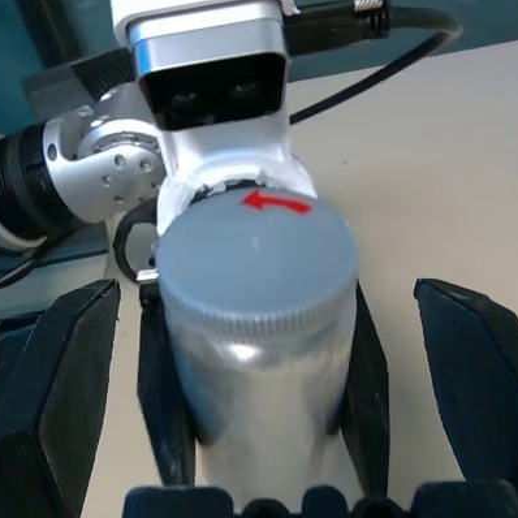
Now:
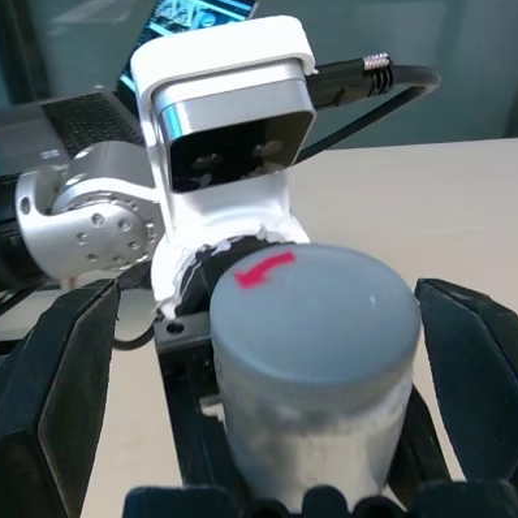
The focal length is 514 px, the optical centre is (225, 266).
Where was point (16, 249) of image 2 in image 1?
[47, 194]
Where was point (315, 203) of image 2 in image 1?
[351, 140]
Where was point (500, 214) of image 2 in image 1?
out of view
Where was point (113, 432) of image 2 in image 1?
hidden
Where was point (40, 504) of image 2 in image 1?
on the gripper
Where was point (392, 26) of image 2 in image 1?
out of view
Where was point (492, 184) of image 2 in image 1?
out of view
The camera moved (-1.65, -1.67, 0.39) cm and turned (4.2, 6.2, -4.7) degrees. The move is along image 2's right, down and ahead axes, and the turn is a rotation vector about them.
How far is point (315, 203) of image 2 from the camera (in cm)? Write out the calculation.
In image 1: (351, 140)
Lens distortion: small
Corrected for the turn = (351, 140) rotated by (-4.2, -6.2, 4.7) degrees = (300, 190)
Shift in x = 300 - 315 = -15 px
Pixels from centre = 300 - 225 = 75 px
Depth = (focal length * move right - pixels from centre * move ahead) / shift = (514 * (-1.65) - 75 * 0.39) / (-15) = (-848.1 - 29.25) / (-15) = -877.35 / (-15) = 58.5 cm
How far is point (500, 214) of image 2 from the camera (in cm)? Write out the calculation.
In image 1: out of view, so can't triangulate
Depth by eye ~ 56.3 cm
